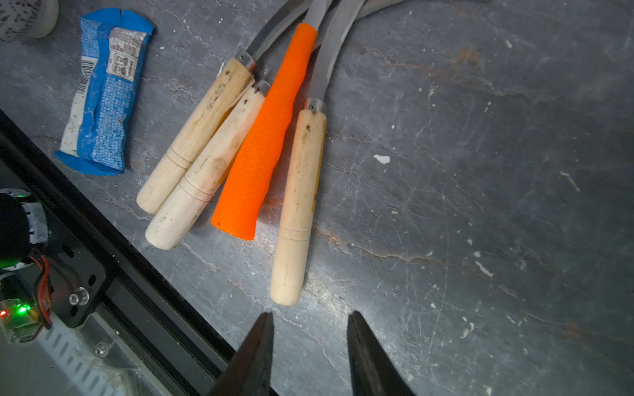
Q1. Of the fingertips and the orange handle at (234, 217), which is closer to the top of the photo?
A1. The orange handle at (234, 217).

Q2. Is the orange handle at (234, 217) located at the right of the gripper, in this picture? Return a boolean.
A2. False

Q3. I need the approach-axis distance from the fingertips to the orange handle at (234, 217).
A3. 2.4 inches.

